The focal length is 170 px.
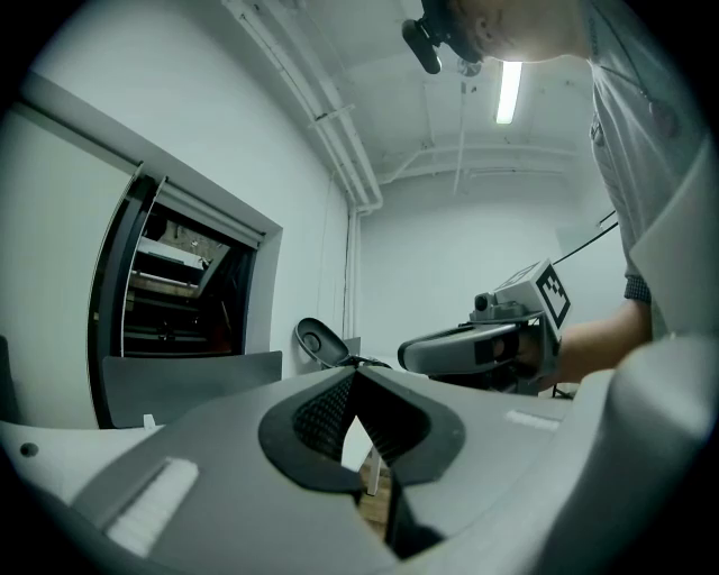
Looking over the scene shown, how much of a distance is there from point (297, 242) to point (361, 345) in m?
1.522

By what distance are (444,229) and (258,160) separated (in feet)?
7.230

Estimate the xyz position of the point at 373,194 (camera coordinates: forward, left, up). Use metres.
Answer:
(2.202, -0.244, 1.248)

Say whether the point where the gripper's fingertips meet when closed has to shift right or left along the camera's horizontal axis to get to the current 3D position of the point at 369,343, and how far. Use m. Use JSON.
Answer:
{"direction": "right", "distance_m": 0.157}

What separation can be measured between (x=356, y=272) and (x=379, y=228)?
2.557 ft

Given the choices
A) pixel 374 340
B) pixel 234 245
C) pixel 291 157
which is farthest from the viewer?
pixel 374 340

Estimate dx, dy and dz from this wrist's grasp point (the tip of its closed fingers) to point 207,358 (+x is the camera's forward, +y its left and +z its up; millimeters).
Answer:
(387, 586, -240)

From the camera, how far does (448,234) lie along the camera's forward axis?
80.94 inches

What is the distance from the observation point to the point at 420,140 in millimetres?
1944

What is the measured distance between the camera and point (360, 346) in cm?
201.0

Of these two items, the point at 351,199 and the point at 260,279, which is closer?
the point at 260,279

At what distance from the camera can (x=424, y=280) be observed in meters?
2.042

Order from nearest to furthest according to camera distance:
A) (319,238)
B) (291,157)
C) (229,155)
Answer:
(229,155), (291,157), (319,238)

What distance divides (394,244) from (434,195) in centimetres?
101.0

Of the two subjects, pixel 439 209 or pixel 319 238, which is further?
pixel 439 209

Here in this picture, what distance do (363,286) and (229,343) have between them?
168.3cm

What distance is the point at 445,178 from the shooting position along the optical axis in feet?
7.426

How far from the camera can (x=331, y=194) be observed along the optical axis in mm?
1812

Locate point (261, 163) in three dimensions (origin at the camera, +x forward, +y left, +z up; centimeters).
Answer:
(84.9, 59.8, 76.0)

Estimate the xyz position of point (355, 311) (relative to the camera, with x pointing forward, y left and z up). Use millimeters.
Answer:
(2075, 8, -349)

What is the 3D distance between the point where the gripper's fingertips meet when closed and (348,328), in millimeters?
1900

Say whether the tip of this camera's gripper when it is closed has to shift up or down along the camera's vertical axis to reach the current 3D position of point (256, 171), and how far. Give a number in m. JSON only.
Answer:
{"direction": "up", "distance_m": 0.734}

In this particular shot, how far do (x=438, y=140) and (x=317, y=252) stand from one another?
240.8cm

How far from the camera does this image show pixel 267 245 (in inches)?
42.34

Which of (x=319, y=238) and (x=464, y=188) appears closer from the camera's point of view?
(x=319, y=238)

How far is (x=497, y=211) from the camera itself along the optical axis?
73.49 inches

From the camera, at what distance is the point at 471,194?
2.054 meters
